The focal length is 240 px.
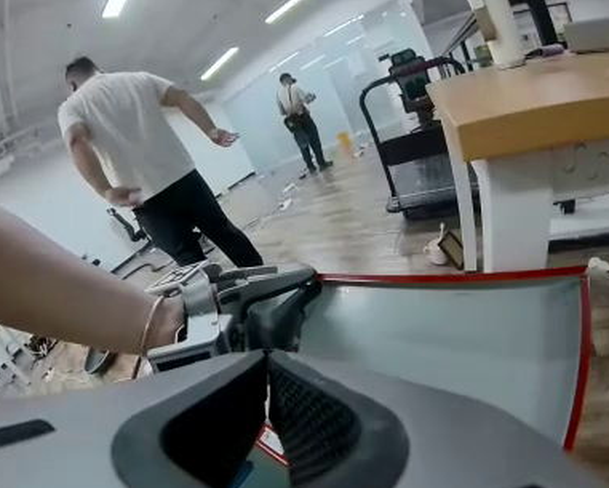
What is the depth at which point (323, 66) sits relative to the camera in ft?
14.955

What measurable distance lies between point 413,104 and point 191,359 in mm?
3531

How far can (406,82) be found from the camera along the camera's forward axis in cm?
281.1

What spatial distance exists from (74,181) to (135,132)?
14.561ft

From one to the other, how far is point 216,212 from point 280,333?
1083 millimetres

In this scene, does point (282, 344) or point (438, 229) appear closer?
point (282, 344)

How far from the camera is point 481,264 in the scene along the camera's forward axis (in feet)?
3.150

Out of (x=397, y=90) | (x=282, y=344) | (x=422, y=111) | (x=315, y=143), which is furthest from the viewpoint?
(x=397, y=90)

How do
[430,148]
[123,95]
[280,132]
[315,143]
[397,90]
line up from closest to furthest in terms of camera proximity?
[123,95]
[430,148]
[315,143]
[397,90]
[280,132]

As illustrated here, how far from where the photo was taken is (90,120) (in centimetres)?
72.5

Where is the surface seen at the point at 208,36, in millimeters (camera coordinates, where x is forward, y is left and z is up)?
(3959, 1948, 4557)

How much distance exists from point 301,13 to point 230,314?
6.243 metres

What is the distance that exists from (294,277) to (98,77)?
1324mm

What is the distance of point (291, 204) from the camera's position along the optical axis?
283.5cm

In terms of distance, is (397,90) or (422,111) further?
(397,90)

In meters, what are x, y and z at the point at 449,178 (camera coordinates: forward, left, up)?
(1.309, -0.859, 0.372)

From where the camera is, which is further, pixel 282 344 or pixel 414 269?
pixel 414 269

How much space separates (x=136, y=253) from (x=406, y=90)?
5602mm

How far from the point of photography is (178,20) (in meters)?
2.957

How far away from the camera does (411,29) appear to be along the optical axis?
11.898ft

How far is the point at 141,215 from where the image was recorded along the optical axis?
98.3cm

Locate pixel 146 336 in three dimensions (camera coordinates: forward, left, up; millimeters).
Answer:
(178, 137, -84)

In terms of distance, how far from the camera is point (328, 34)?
162.56 inches
